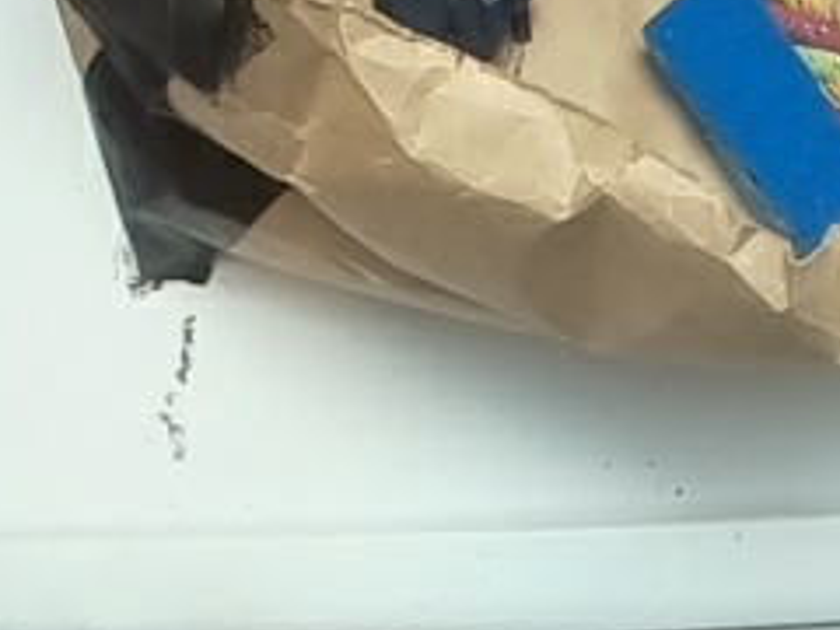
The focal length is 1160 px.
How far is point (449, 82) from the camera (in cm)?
18.5
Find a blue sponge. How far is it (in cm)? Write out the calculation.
Location: (754, 103)
Edges: (706, 142), (809, 70)
Size in the image = √((809 - 706)² + (142 - 70)²) = 126 px
Real size ≈ 3.0 cm
Depth = focal length · real size / size in the image = 1160 · 3.0 / 126 = 27.6 cm
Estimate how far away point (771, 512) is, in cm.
28.7
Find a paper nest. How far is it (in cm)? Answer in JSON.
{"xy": [519, 187], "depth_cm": 18.4}
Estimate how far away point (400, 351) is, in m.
0.292
